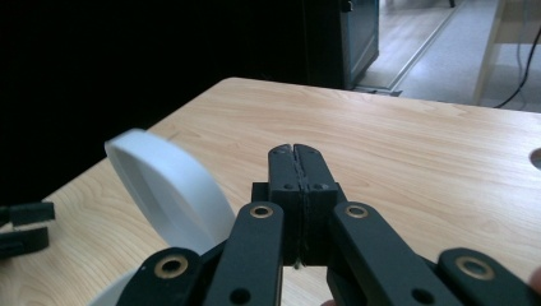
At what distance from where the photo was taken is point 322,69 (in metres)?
1.431

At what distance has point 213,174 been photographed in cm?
36.6

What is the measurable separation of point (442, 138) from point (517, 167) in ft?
0.243

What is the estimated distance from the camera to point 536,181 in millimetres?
253

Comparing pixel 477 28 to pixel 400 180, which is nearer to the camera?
pixel 400 180

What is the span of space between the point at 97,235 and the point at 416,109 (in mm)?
439

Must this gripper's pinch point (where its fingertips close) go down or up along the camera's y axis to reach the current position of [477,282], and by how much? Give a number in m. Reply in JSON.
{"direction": "down", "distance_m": 0.018}

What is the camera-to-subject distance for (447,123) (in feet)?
1.122

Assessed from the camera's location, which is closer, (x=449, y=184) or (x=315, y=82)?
(x=449, y=184)

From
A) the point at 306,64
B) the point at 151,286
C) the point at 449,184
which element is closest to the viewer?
the point at 151,286

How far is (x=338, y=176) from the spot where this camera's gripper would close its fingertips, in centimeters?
21.3

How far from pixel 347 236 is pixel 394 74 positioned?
1983mm

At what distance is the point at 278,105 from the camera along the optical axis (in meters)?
0.470

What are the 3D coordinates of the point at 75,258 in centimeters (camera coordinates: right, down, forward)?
(-21.6, 11.8, 30.7)

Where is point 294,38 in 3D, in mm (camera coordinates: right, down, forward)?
(113, -535, 1300)

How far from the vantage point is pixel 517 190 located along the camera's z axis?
0.250 meters

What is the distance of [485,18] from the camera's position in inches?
86.48

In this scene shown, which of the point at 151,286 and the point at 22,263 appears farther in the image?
the point at 22,263

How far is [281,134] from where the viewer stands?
1.320 ft

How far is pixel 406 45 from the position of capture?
212.3 cm

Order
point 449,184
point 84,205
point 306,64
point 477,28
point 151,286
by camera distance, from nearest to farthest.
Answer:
point 151,286 < point 449,184 < point 84,205 < point 306,64 < point 477,28

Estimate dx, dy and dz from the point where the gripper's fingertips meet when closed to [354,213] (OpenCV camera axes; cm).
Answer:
(1.3, 0.9, -4.0)

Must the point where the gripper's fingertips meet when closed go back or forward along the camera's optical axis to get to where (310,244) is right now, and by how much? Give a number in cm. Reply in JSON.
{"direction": "back", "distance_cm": 3.2}

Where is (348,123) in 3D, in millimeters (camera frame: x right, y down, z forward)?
(110, -41, 387)

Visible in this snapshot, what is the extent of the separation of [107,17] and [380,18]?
8.927 feet

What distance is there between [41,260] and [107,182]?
0.123 m

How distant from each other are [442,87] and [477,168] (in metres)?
1.557
